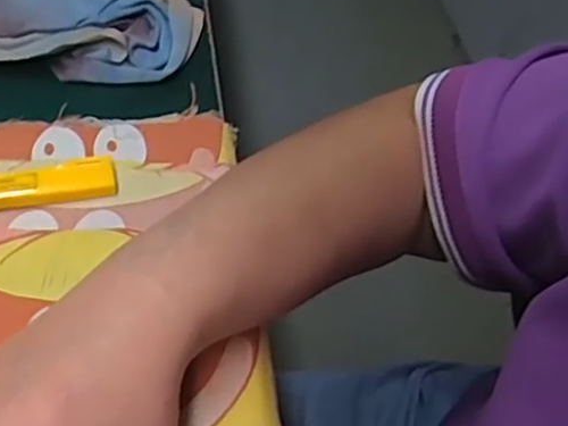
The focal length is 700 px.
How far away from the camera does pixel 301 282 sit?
0.300 metres

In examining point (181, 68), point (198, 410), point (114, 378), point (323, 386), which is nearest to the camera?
point (114, 378)

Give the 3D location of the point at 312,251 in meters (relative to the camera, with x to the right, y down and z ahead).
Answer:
(0.011, 0.016, 0.302)

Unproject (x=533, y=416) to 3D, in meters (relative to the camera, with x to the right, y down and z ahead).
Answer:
(0.092, 0.077, 0.283)

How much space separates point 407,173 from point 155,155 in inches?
4.92

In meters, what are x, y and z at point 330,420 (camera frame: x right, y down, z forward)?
(0.032, 0.154, 0.530)

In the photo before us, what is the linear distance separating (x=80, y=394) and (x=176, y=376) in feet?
0.120

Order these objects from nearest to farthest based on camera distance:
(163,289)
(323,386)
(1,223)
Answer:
(163,289) < (1,223) < (323,386)

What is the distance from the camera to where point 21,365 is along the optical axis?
8.65 inches

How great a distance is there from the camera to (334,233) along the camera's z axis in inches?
12.29

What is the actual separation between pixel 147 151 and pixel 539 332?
198 mm

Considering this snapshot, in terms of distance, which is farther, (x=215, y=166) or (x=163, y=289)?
(x=215, y=166)

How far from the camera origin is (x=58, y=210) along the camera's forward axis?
330mm

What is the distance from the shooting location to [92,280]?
249 mm

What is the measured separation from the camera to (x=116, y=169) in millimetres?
346

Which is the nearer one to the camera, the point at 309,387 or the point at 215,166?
the point at 215,166

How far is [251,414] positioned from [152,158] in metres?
0.142

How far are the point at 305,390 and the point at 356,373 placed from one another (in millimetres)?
44

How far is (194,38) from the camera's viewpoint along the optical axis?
0.419m

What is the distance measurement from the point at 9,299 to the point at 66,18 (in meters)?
0.179

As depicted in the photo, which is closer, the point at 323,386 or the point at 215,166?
the point at 215,166

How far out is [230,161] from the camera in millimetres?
366

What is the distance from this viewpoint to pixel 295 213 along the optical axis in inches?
11.54
